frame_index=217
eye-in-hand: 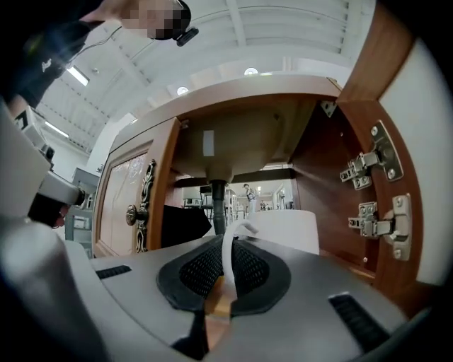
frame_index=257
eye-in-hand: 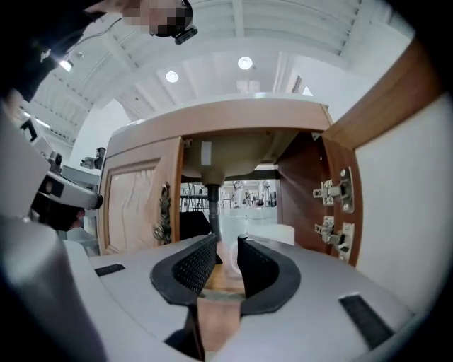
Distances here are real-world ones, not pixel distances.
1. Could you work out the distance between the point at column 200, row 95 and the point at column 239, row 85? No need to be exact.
2152 millimetres.
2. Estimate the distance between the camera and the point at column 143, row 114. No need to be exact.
4876 millimetres.
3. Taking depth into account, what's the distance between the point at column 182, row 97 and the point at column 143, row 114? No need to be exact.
2770 millimetres.
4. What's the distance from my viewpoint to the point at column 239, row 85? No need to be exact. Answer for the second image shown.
3684 millimetres.
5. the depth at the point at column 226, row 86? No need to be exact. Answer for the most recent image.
4139 millimetres.
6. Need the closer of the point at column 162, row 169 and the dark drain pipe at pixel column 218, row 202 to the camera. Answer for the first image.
The point at column 162, row 169.
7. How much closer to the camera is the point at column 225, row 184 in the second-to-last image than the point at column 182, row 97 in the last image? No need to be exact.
4289 millimetres.
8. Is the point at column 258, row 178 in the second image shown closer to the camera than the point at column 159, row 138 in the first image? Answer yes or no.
No.
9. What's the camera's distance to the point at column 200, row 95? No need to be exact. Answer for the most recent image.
4597 millimetres.
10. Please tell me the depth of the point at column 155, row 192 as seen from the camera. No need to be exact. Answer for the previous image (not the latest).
123 millimetres.
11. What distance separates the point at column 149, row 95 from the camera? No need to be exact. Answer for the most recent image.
3893 millimetres.
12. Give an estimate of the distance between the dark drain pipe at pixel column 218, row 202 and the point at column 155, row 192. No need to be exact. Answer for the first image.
205 millimetres.
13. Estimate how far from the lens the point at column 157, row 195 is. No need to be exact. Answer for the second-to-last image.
125 millimetres.
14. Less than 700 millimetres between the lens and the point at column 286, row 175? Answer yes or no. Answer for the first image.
Yes.
